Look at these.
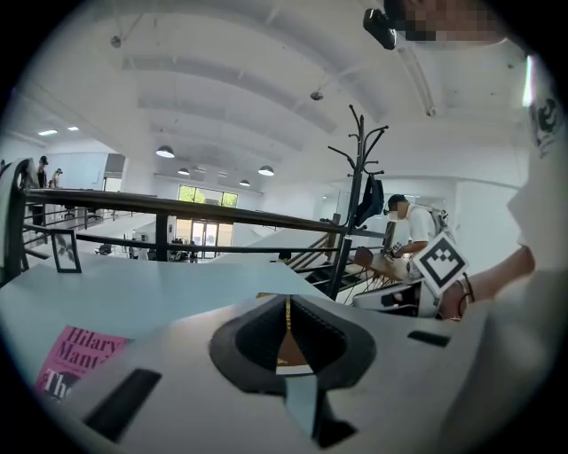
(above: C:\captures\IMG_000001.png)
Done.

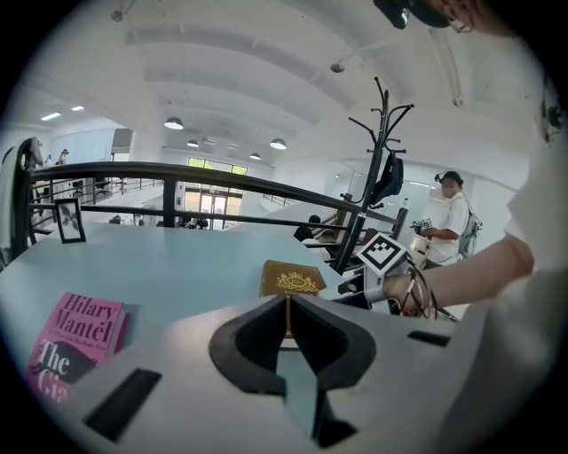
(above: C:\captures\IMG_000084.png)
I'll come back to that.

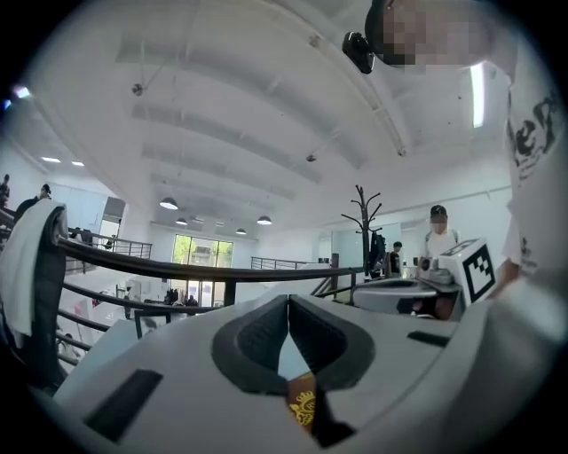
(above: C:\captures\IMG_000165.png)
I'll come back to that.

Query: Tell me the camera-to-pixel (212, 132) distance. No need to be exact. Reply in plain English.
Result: Its depth is about 2.5 meters.
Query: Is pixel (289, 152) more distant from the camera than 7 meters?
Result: no
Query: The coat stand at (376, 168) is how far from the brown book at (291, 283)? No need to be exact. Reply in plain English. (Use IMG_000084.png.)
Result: 0.7 meters or so.
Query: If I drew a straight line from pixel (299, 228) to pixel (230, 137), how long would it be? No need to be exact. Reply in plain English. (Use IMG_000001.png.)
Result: ~4.7 meters
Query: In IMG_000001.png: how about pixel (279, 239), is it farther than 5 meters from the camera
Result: no
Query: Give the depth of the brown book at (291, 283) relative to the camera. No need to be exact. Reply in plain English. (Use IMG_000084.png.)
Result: Its depth is about 0.3 meters.
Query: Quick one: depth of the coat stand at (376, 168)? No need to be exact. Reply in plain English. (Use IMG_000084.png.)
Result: 0.6 meters from the camera.
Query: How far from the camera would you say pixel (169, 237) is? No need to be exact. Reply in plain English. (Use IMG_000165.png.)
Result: 5.1 meters.
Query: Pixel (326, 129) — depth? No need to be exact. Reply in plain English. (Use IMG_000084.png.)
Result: Estimated at 3.5 meters.
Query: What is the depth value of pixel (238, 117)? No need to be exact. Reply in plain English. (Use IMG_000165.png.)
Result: It's about 2.3 meters away.
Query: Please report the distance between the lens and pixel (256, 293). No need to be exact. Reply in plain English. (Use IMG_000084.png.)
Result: Approximately 0.3 meters.
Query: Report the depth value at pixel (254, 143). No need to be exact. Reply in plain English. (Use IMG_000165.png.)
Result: Looks like 3.0 meters.
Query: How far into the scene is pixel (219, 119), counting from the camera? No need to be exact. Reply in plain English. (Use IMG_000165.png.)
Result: Estimated at 2.3 meters.
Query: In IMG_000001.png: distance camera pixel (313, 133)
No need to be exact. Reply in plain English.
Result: I'd say 3.5 meters.
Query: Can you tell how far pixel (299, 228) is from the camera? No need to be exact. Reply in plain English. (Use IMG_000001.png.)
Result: 0.9 meters, roughly.
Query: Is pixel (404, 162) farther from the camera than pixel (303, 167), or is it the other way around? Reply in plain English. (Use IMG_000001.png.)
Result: It's pixel (303, 167).
